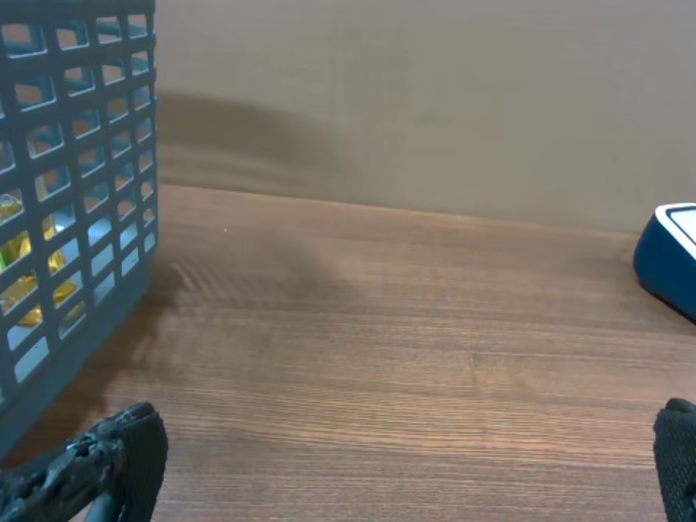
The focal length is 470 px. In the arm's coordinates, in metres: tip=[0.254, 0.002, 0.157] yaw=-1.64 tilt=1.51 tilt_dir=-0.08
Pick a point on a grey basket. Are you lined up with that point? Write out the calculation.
Grey basket: at (57, 102)
Where the gripper would land if lowered vertically: below the image
Offset right in the image ~ -0.180 m
Offset up in the image ~ 0.176 m
Image right, in the arm's axes = (cos(yaw), sin(yaw)) = (cos(-1.64), sin(-1.64)) = (-0.069, -0.998)
Image up, in the arm's axes = (-sin(yaw), cos(yaw)) = (0.998, -0.069)
Move = offset right * image right + offset up * image up = -0.180 * (-0.069, -0.998) + 0.176 * (0.998, -0.069) = (0.188, 0.167) m
Goal = tip + move = (0.254, 0.002) + (0.188, 0.167) = (0.442, 0.169) m
Length of the move = sqrt(0.188**2 + 0.167**2) = 0.251 m
Lined up (within 0.02 m)? 0.251 >= 0.02, so no
